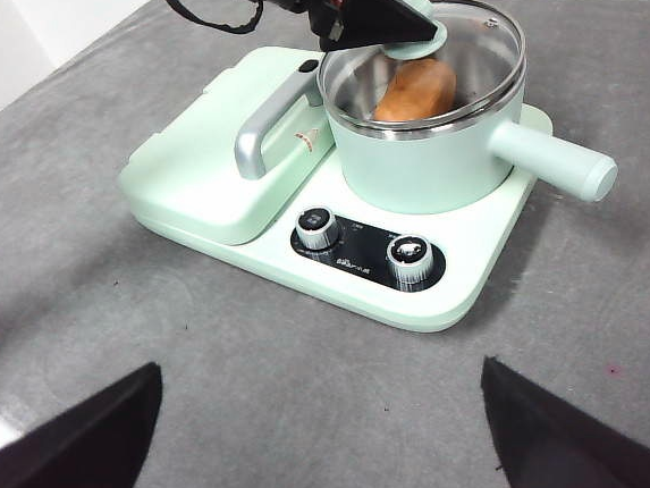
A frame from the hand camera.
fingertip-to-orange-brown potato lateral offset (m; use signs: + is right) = 0.078
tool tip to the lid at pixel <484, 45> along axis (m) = 0.341
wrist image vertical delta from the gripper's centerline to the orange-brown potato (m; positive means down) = -0.048
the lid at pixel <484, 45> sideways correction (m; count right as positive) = 0.131
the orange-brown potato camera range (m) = 0.398
